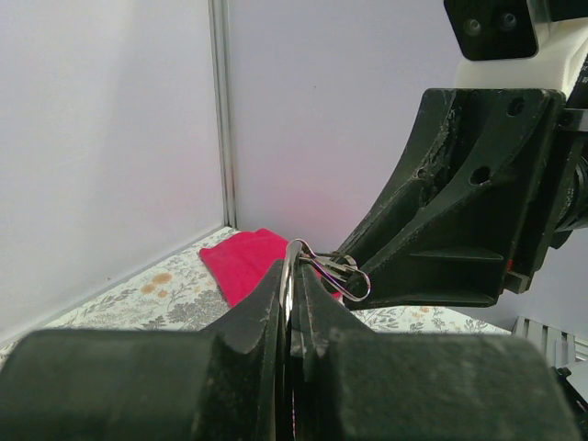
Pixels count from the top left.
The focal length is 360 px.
### how far away is the point at <464, 227> from the camera in this shot
(in millimeters) Format: JSON
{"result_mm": 165}

### Does the gap between the lens and the point at <242, 344> exceed 130 millimeters? Format: JSON
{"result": false}

### In this image, is the point at <228, 113> over 400 millimeters away from the camera? Format: JSON
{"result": true}

